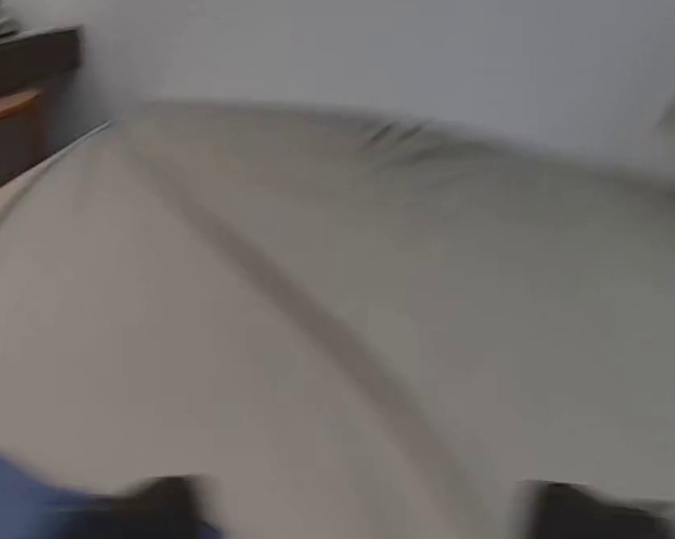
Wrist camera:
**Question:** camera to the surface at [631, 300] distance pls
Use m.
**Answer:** 0.702 m.

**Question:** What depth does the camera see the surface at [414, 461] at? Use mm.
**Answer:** Its depth is about 388 mm.

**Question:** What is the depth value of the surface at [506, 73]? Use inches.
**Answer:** About 49.1 in.

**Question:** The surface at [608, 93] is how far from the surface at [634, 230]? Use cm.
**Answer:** 52.7 cm or so.

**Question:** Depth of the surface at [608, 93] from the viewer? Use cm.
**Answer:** 123.5 cm.

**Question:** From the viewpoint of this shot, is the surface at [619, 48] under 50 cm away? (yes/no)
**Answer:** No.

